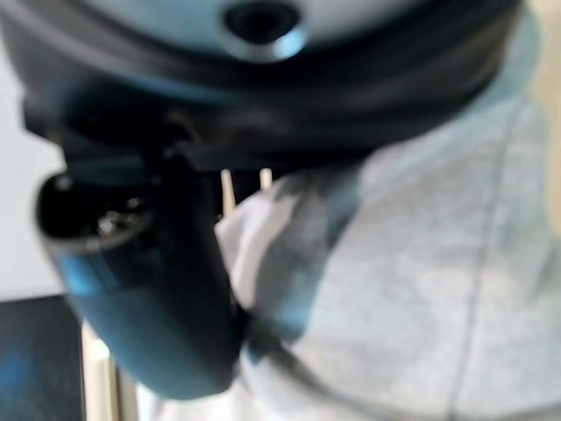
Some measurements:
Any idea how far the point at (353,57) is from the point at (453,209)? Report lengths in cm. It comes to 4.4 centimeters.
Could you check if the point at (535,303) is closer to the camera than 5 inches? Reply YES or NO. YES.
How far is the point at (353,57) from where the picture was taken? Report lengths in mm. Its depth is about 50 millimeters.
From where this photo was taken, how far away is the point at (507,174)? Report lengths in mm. 64 millimeters from the camera.
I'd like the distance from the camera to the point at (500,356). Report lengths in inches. 2.4 inches or so.
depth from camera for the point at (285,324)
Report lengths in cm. Somewhere near 8.2 centimeters.
